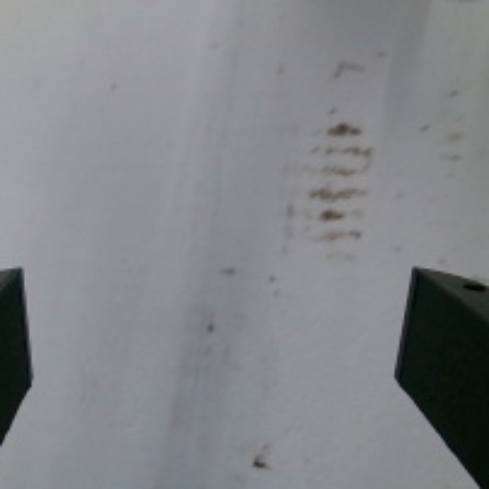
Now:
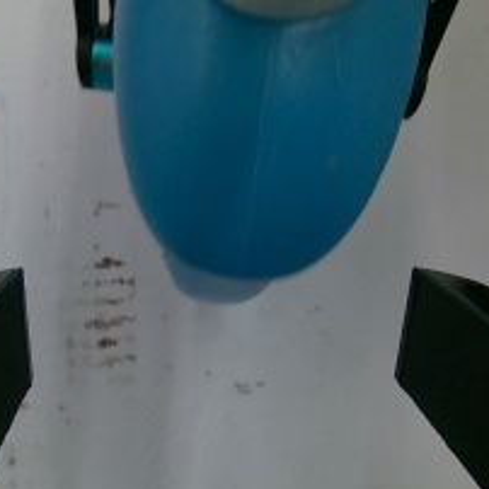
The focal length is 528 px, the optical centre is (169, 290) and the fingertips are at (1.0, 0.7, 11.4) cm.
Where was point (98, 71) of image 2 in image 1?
out of view
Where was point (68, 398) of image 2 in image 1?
[281, 269]
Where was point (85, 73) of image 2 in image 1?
out of view
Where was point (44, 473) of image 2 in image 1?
[244, 344]
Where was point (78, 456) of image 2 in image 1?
[284, 331]
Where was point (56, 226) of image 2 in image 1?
[290, 84]
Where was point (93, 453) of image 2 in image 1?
[300, 330]
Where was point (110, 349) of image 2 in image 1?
[333, 223]
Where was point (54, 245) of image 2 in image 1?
[285, 105]
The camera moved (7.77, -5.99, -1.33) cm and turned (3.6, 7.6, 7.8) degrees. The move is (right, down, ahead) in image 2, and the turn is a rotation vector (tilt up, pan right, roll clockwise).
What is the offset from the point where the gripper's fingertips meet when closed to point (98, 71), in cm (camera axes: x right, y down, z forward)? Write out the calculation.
In image 1: out of view, so can't triangulate
Depth: about 15.0 cm
Right of the camera = (x - centre x) * depth / focal length = (98 - 169) * 15.0 / 528 = -2.0 cm
Down from the camera = (y - centre y) * depth / focal length = (71 - 290) * 15.0 / 528 = -6.2 cm
Offset = (right, down, depth) - fingertips = (-2.0, -6.2, 15.0) - (1.0, 0.7, 11.4) = (-3.0, -6.9, 3.6) cm
Would closing now pinch that exact spot? no
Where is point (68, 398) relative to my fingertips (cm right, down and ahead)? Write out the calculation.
In image 1: (281, 269)
Lens distortion: small
Without the rotation = (281, 269) rotated by (-3.6, -7.6, -7.8) degrees = (208, 292)
Shift in x = 208 - 68 = 140 px
Pixels from centre = 208 - 169 = 39 px
Depth = (focal length * move right - pixels from centre * move ahead) / shift = (528 * 7.77 - 39 * (-1.33)) / 140 = (4102.56 - (-51.87)) / 140 = 4154.43 / 140 = 29.7 cm
Right of the camera = (x - centre x) * depth / focal length = (68 - 169) * 29.7 / 528 = -5.7 cm
Down from the camera = (y - centre y) * depth / focal length = (398 - 290) * 29.7 / 528 = 6.1 cm
Offset = (right, down, depth) - fingertips = (-5.7, 6.1, 29.7) - (1.0, 0.7, 11.4) = (-6.7, 5.4, 18.3) cm
Would closing now pinch that exact spot? no
